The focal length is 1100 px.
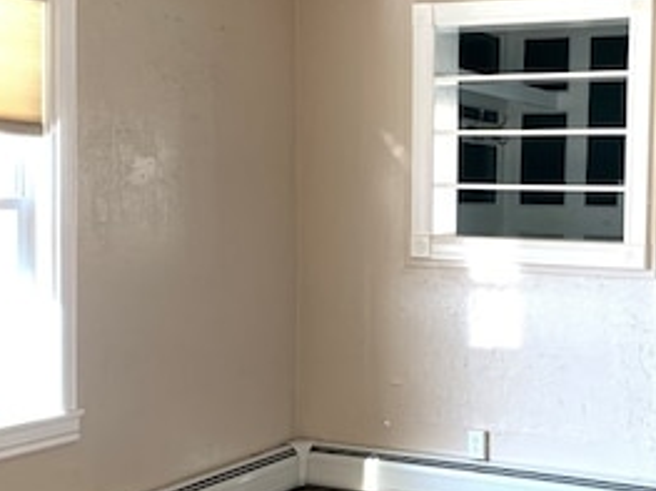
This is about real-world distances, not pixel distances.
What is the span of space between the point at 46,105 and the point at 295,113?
148 cm

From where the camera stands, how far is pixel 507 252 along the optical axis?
457cm

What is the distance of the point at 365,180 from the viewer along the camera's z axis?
16.1 ft

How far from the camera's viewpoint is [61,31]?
3.84 meters

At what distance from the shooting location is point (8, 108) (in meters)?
3.68

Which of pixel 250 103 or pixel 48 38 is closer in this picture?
pixel 48 38

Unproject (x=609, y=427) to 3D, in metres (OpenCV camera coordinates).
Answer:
(1.15, 0.74, 4.38)

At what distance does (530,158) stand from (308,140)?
1057 millimetres

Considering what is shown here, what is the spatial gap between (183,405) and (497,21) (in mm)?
2018

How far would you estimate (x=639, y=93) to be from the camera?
166 inches

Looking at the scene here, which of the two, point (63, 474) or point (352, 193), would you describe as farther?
point (352, 193)

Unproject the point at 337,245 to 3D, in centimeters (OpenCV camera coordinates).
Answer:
(5, 0, 500)

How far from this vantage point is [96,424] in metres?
4.06

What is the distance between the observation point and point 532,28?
4535 mm

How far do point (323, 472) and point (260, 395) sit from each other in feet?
1.51

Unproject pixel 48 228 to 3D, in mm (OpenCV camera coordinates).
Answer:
(-917, -57, 3846)

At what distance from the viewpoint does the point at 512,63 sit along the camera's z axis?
4.58 m

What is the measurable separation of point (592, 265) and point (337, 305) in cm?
123

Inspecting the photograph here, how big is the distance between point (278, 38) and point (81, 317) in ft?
5.35

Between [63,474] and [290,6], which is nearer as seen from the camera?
[63,474]

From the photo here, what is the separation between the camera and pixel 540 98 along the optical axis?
4491 millimetres
